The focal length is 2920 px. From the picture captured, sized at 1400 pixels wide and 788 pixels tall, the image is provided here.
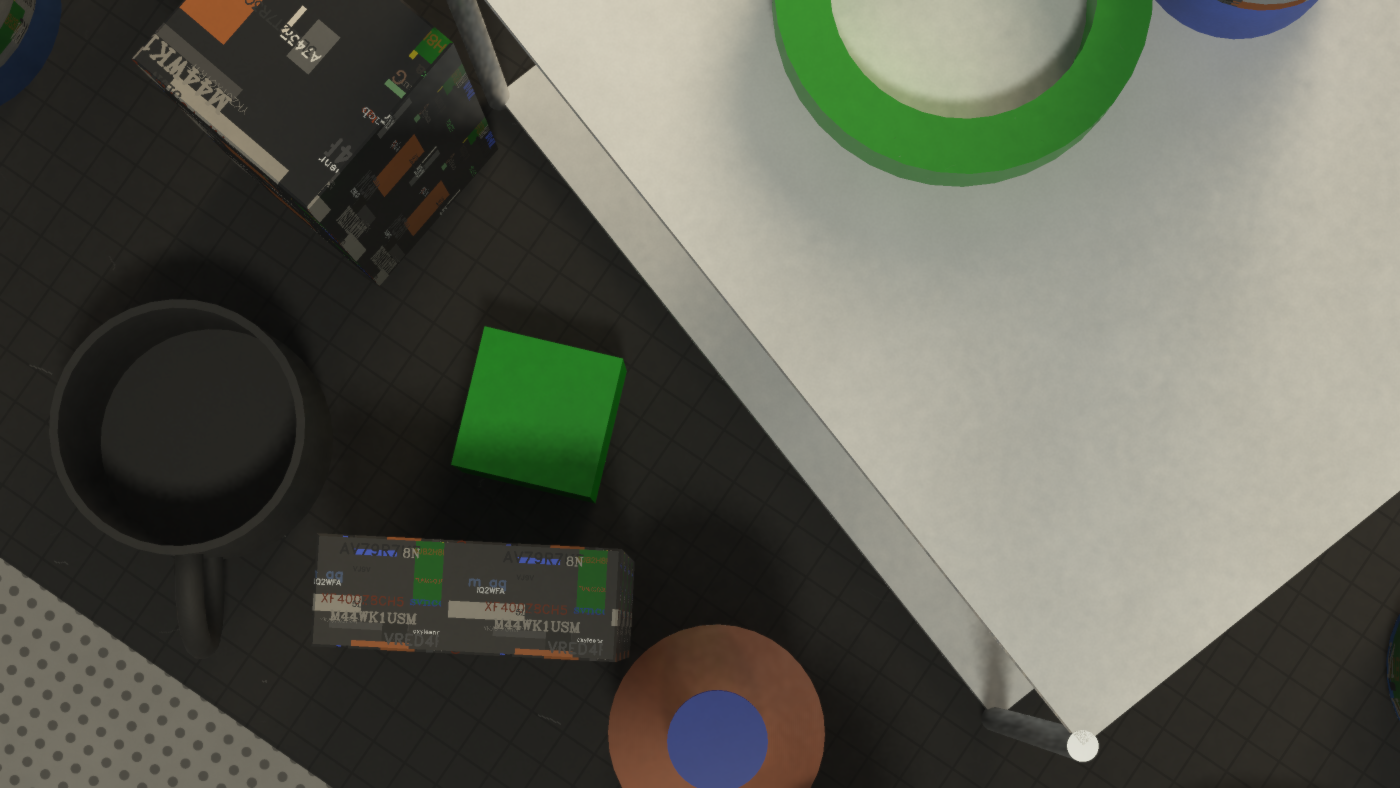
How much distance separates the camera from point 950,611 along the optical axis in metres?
1.086

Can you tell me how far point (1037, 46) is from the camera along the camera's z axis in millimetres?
850

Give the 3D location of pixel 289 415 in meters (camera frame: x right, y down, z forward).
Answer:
(-0.154, 0.008, 1.096)

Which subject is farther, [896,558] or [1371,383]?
[896,558]

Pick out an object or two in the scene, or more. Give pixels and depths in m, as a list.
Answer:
- box (330, 112): 0.905 m
- bottle (716, 714): 0.869 m

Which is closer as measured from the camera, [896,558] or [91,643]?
[896,558]

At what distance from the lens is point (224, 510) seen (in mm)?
1093

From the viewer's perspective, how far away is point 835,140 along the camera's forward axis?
84.7 cm

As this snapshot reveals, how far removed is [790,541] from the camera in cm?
109.6

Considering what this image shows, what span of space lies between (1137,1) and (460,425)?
1.207 feet

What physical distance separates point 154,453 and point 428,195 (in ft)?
0.484

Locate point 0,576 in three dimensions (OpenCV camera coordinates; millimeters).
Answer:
(-415, 108, 1732)

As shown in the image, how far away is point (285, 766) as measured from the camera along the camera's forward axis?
67.85 inches

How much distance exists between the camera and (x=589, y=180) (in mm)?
1099

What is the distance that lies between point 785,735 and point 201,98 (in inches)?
10.56

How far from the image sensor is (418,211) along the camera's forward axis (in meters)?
1.061

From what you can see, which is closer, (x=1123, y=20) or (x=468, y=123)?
(x=1123, y=20)
